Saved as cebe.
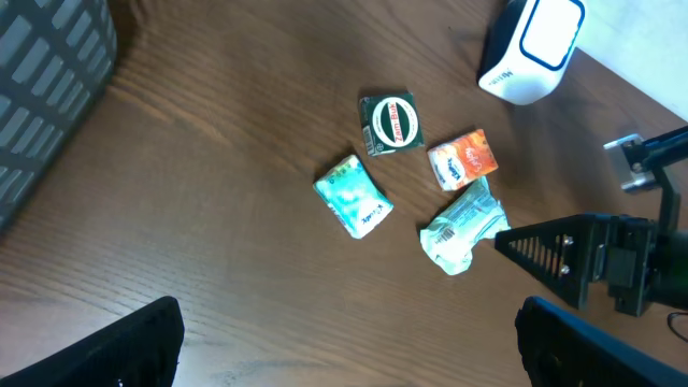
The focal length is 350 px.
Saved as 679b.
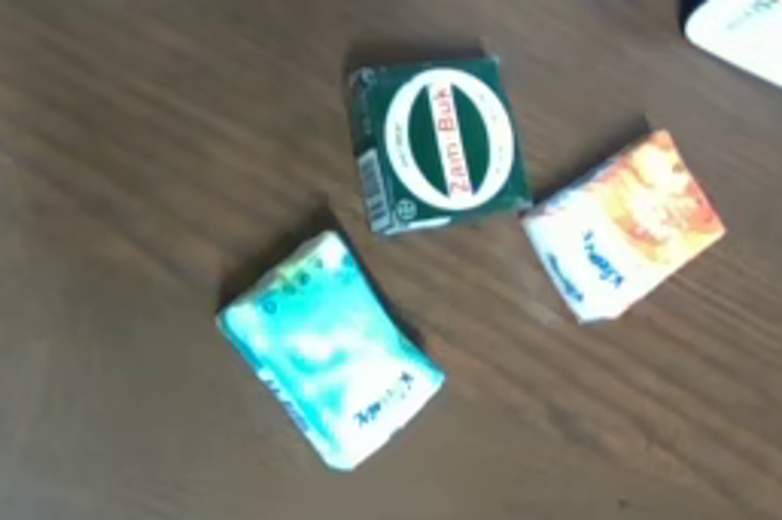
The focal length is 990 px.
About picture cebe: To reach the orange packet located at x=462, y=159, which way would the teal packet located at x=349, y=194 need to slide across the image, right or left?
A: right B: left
A
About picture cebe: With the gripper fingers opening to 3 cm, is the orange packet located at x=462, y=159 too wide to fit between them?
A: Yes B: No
A
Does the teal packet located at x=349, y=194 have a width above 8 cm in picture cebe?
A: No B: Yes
A
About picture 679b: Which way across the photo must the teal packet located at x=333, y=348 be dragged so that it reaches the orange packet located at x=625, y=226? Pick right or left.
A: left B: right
B
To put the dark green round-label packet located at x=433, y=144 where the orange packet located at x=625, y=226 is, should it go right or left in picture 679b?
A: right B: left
A
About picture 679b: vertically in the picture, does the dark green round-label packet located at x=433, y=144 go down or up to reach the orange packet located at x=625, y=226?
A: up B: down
B
